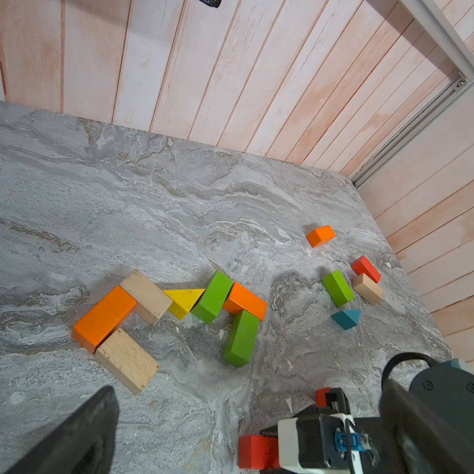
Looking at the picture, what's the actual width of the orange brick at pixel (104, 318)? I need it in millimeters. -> Looks like 31 mm.
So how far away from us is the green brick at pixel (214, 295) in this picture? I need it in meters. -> About 0.354 m from the camera.
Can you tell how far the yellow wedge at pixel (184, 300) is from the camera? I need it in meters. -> I'd say 0.331 m.
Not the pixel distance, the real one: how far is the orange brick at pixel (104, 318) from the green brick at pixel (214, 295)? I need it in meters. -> roughly 0.130 m
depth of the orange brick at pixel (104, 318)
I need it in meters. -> 0.276 m, roughly.
